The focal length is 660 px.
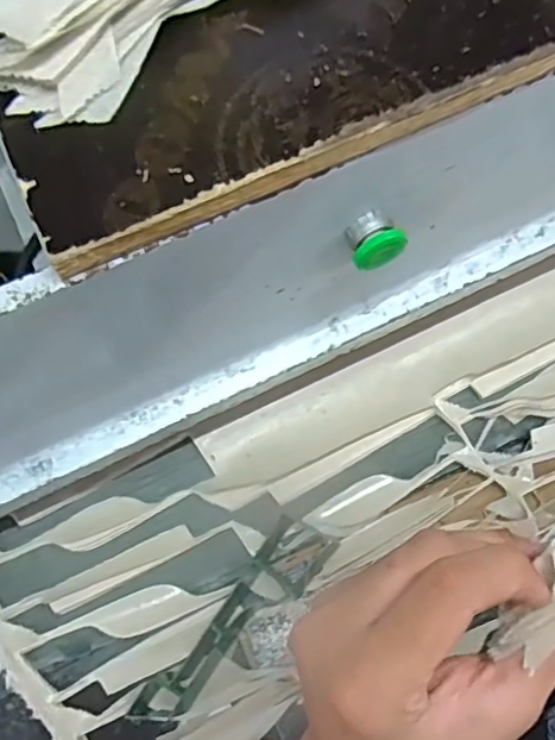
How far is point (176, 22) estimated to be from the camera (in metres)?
0.41

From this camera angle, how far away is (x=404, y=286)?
0.57 meters

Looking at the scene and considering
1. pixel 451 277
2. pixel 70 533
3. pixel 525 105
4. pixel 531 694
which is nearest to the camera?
pixel 531 694

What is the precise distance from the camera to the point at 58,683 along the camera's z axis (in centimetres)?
60.8

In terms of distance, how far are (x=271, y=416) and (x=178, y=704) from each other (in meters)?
0.27

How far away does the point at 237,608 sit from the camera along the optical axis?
58.6cm

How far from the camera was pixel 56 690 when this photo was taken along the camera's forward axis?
59.7 cm

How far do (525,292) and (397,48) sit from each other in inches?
13.08

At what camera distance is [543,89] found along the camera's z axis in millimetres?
700

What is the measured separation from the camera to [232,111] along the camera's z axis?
0.38 meters

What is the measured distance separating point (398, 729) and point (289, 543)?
41.8 cm

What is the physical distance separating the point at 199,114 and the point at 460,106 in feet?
0.47

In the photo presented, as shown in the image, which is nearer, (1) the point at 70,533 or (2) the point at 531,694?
(2) the point at 531,694

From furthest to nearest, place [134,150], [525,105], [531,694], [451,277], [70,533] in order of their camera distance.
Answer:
[525,105]
[70,533]
[451,277]
[134,150]
[531,694]

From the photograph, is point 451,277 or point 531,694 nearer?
point 531,694

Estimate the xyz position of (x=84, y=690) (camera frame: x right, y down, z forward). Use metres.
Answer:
(-0.171, 0.290, 0.596)

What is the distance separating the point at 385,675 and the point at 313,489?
0.43 m

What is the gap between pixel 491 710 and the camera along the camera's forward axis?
20.5 cm

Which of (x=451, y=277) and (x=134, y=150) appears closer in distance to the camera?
(x=134, y=150)

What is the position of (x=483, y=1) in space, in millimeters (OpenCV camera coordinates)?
(120, -209, 391)

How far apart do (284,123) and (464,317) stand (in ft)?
1.14

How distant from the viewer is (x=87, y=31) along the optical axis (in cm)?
38.5

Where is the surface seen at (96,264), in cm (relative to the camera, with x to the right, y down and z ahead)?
(-9.3, -5.4, 37.2)
